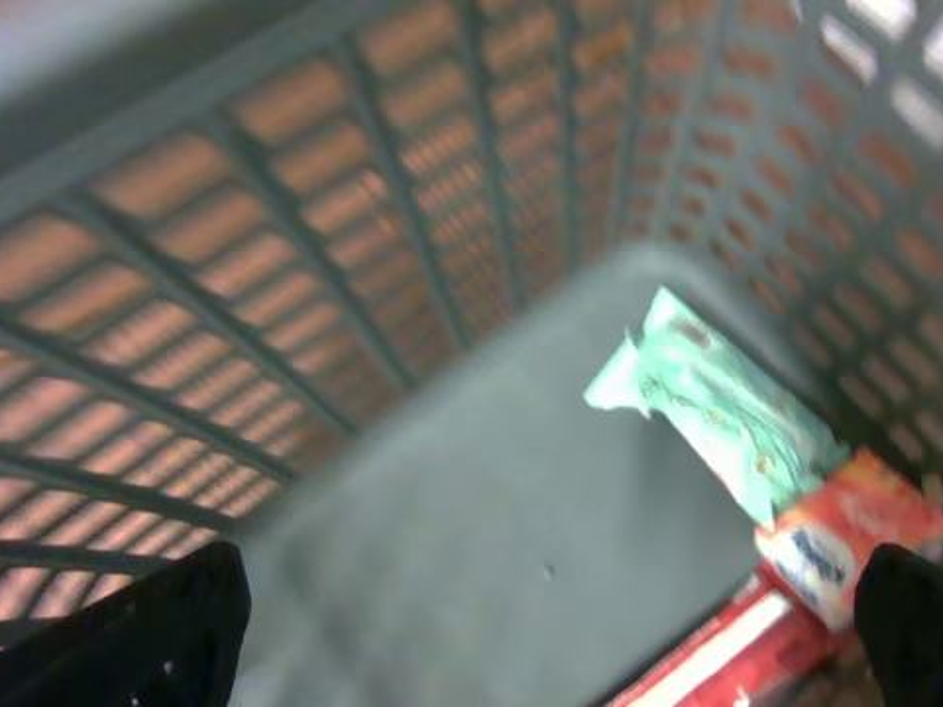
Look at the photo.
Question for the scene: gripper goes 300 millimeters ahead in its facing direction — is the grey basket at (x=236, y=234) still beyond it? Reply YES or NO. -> NO
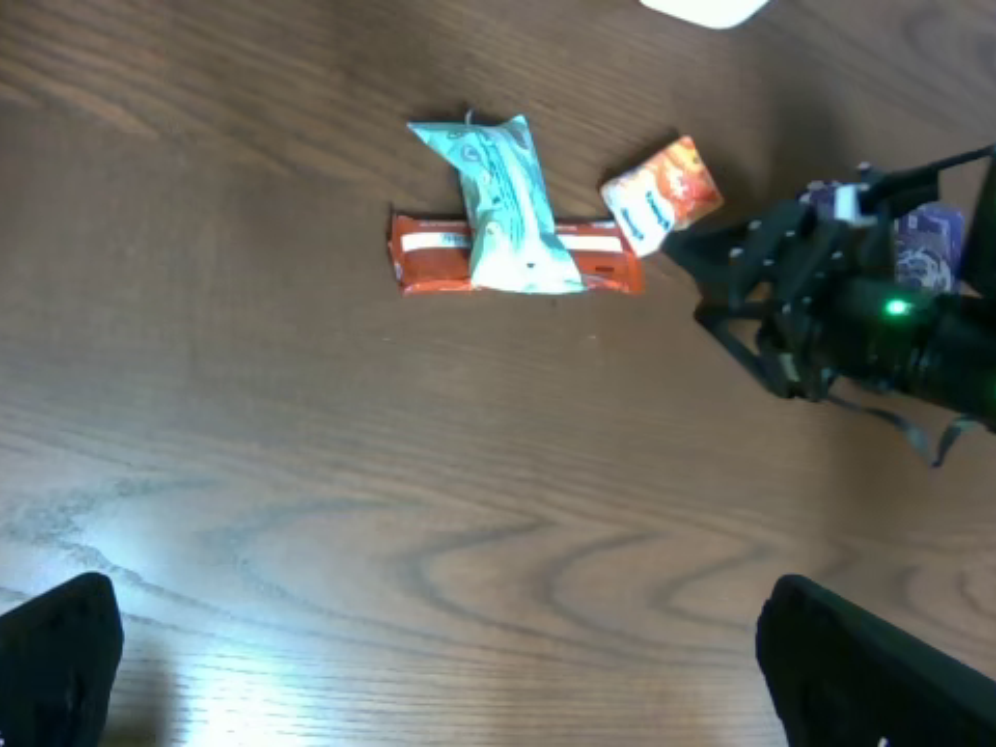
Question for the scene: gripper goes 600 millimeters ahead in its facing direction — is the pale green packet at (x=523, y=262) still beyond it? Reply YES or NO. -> NO
